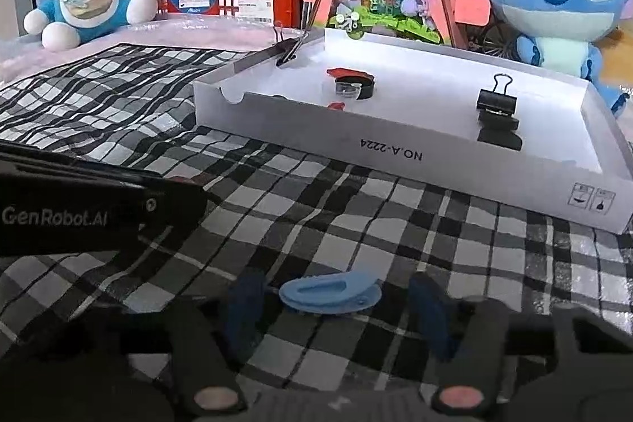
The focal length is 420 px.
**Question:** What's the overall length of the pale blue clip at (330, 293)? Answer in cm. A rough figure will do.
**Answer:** 4 centimeters

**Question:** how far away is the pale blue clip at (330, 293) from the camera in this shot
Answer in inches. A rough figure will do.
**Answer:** 6 inches

